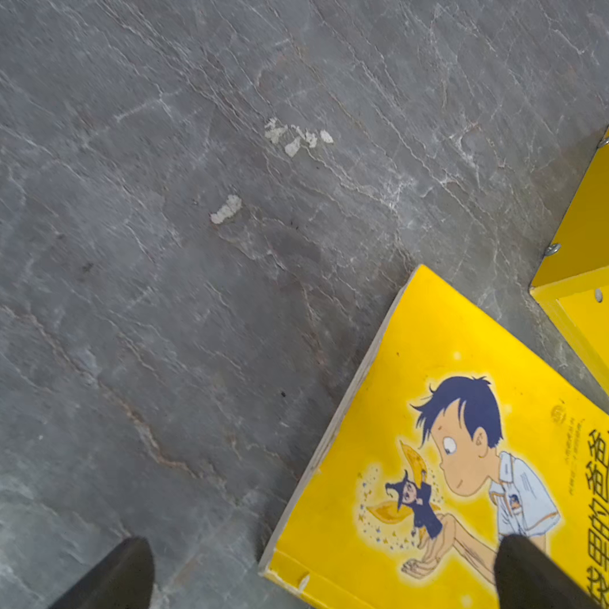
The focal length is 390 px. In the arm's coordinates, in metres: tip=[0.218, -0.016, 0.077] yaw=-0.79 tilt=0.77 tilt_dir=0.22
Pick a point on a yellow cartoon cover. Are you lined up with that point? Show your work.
Yellow cartoon cover: at (465, 452)
Where the gripper would land if lowered vertically: (232, 502)
Error right in the picture ~ 0.103 m
Error up in the picture ~ 0.016 m
Picture right, in the arm's axes = (cos(yaw), sin(yaw)) = (cos(-0.79), sin(-0.79)) = (0.704, -0.710)
Picture up, in the arm's axes = (-sin(yaw), cos(yaw)) = (0.710, 0.704)
Move = error right * picture right + error up * picture up = 0.103 * (0.704, -0.710) + 0.016 * (0.710, 0.704) = (0.084, -0.062) m
New position = tip + move = (0.218, -0.016) + (0.084, -0.062) = (0.302, -0.078) m
Length of the move = sqrt(0.084**2 + (-0.062)**2) = 0.104 m
Lined up (within 0.02 m)? 0.104 >= 0.02, so no
